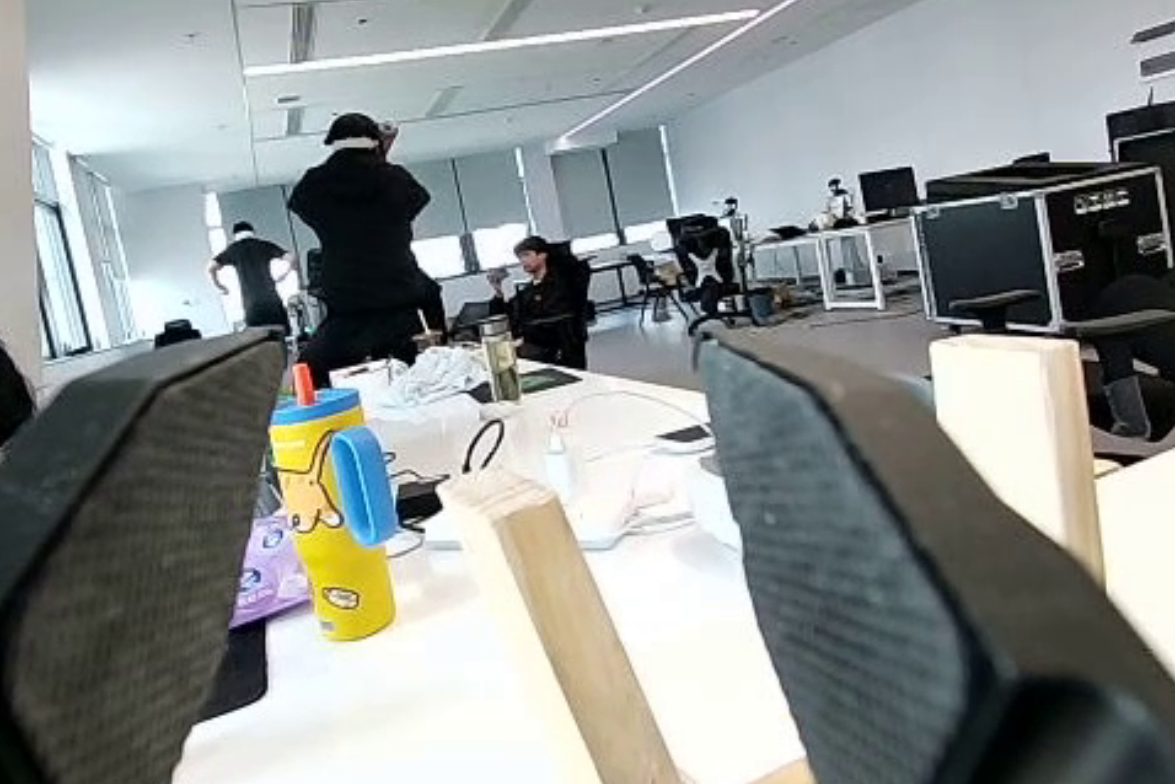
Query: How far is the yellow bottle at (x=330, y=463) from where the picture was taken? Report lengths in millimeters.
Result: 623 mm
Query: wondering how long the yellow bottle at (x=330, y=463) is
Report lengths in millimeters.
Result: 204 mm
